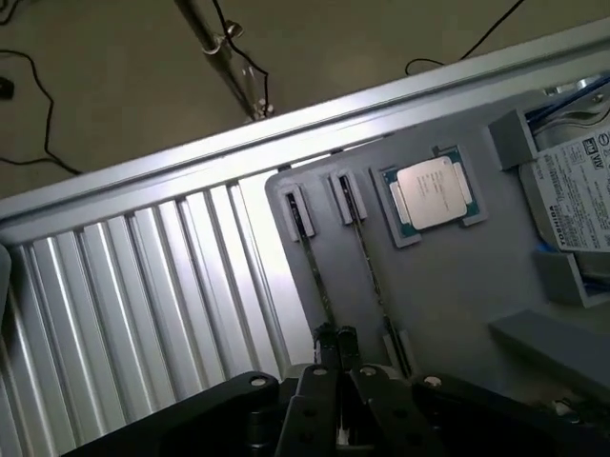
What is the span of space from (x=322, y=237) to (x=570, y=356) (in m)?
0.153

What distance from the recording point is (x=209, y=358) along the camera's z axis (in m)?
0.269

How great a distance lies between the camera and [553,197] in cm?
22.3

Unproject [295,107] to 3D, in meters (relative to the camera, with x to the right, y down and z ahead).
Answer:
(-0.025, -0.377, 1.123)

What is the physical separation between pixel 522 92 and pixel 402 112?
0.086 metres

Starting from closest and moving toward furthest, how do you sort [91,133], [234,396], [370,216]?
[234,396]
[370,216]
[91,133]

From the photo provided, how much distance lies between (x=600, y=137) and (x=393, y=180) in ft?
0.362

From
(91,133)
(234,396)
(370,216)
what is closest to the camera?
(234,396)

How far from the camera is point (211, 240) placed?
271 mm

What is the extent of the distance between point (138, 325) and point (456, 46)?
1.193m

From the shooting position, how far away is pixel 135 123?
45.16 inches

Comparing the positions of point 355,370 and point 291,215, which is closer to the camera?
point 355,370

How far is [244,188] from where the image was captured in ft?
0.887

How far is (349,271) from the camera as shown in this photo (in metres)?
0.260

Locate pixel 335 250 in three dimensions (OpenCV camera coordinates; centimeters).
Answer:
(2.2, 1.3, 26.1)

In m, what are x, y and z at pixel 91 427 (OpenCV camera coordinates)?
(-0.156, 0.142, 0.271)

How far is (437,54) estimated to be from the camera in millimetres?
1111

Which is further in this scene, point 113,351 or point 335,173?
point 113,351

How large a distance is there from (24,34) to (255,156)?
4.472 feet

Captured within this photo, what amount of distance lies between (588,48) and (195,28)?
0.364 m

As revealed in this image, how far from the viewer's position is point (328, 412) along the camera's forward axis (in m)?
0.083

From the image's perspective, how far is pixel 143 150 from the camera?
1142 millimetres

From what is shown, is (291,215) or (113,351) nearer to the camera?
(291,215)
